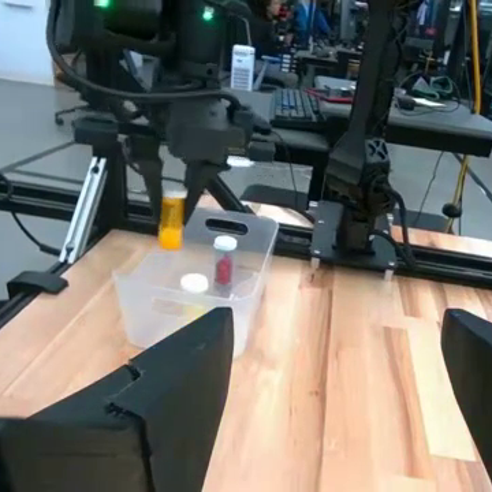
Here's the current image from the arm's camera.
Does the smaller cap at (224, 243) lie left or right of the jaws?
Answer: Left
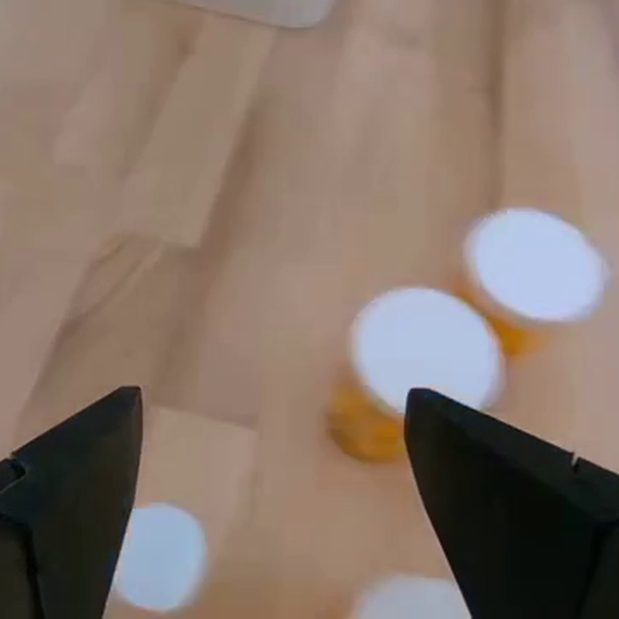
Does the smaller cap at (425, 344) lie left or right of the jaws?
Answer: Right
